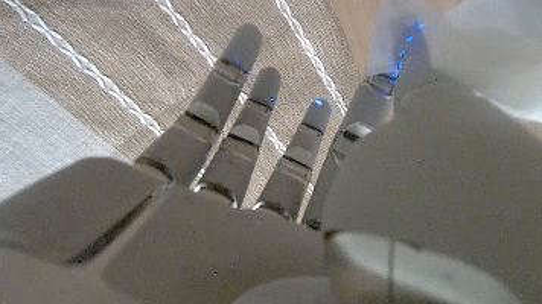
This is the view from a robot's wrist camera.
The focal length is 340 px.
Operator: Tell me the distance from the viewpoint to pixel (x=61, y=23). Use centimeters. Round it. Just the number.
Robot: 36
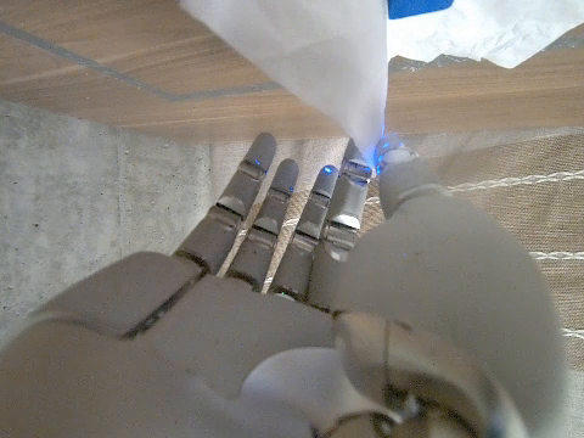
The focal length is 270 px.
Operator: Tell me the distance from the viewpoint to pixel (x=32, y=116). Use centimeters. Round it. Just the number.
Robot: 40
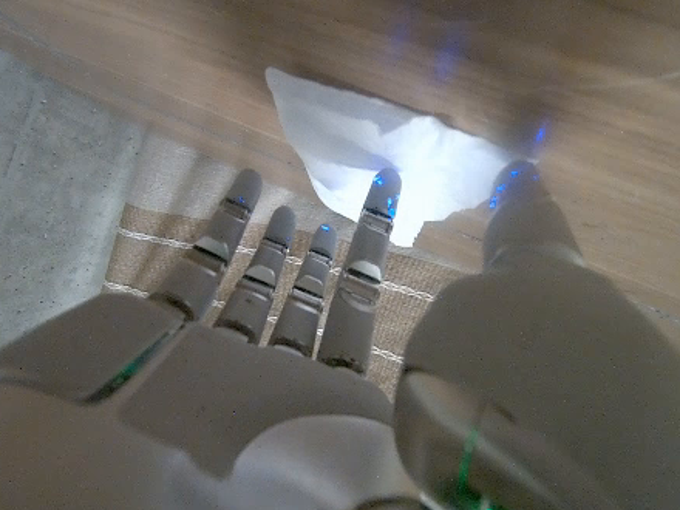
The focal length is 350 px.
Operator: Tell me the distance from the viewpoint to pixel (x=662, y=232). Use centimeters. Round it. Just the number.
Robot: 15
